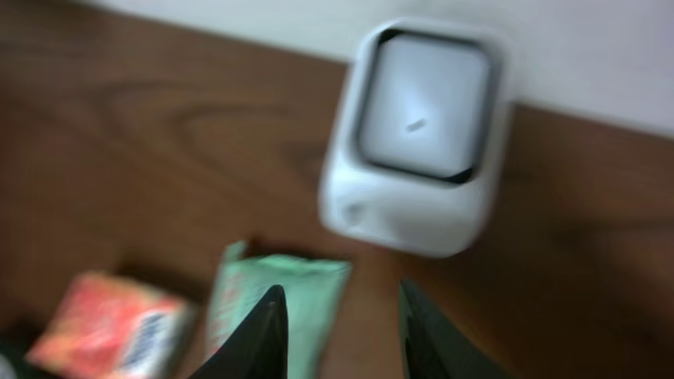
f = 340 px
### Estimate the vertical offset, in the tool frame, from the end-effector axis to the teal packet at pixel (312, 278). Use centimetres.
7.8 down

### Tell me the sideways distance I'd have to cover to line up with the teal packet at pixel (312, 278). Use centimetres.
1.5 left

